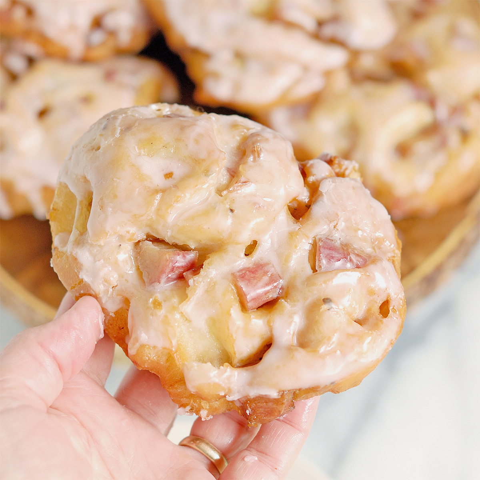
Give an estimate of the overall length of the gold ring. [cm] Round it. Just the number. 2
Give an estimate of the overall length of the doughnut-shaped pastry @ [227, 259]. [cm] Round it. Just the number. 12
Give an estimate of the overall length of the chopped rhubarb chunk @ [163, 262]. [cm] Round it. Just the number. 2
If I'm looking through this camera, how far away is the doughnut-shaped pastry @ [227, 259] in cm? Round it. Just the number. 24
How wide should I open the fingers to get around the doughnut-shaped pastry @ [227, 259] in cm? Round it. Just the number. 8
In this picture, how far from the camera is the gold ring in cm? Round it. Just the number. 28
